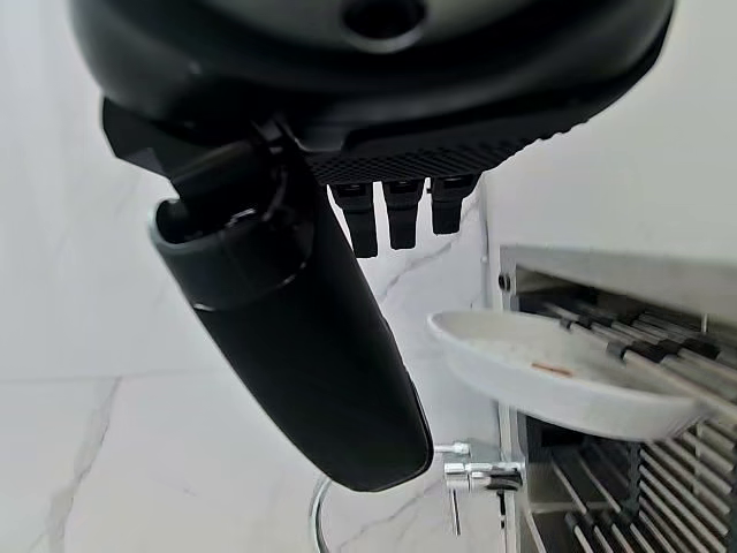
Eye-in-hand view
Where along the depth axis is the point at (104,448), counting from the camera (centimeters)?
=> 57.4
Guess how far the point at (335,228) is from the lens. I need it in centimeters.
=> 6.8
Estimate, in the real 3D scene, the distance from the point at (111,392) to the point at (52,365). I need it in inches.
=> 4.2
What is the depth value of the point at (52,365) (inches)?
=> 22.0
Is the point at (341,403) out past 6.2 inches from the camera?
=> No
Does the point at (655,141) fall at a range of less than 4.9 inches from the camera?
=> No
